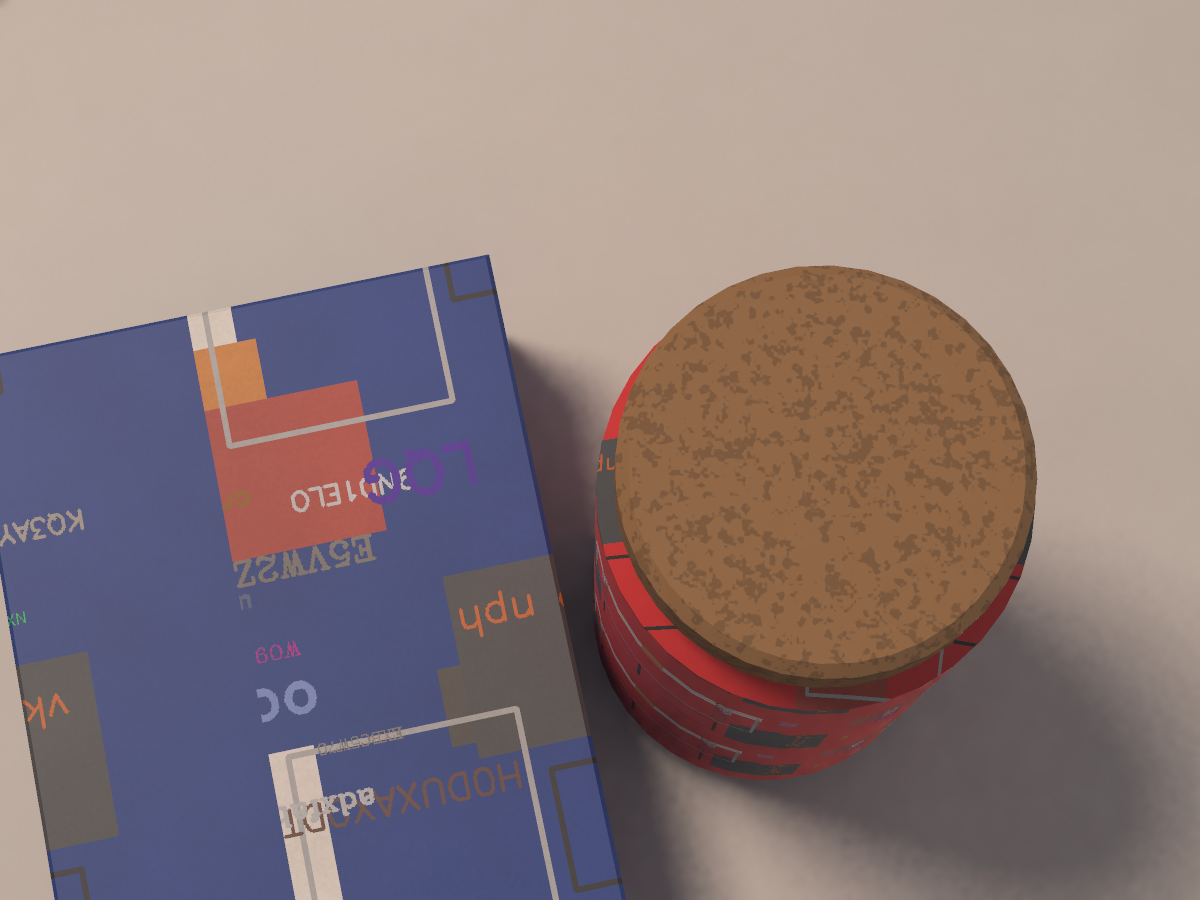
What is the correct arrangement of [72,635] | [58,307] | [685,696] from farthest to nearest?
[58,307], [72,635], [685,696]

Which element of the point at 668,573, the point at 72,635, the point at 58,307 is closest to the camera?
the point at 668,573

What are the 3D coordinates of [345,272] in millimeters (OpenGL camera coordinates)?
(-55, 38, -554)

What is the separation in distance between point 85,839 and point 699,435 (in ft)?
0.498

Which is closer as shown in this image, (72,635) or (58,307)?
(72,635)

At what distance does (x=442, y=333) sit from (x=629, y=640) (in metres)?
0.082

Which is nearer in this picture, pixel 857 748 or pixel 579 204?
pixel 857 748

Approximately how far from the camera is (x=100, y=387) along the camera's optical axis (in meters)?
0.487

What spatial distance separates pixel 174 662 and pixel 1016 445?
16.9cm

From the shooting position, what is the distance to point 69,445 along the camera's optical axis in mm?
485

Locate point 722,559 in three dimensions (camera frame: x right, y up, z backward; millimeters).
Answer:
(18, -16, -388)

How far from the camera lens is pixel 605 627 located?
1.563 feet

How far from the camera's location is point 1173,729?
0.535 metres

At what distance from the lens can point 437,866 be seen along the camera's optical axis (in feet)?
1.538

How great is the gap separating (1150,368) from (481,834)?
183mm

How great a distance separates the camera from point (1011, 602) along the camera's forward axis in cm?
54.0

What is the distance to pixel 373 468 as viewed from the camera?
0.484 meters

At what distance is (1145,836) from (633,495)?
0.625ft

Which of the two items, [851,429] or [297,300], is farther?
[297,300]

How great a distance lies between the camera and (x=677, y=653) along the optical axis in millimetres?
405

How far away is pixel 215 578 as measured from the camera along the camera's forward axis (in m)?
0.480

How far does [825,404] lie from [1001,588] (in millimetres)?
38

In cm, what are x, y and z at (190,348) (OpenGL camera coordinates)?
(-7.7, 1.9, -48.9)
